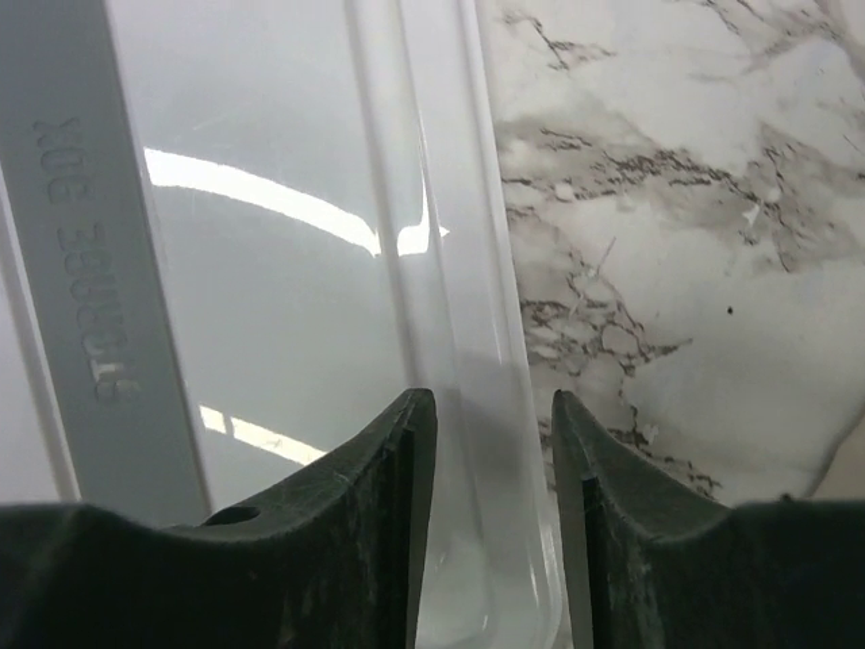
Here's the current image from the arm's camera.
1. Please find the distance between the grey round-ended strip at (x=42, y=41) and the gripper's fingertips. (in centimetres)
15
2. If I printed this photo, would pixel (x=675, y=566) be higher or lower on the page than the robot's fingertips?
lower
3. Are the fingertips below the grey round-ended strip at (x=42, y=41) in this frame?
yes
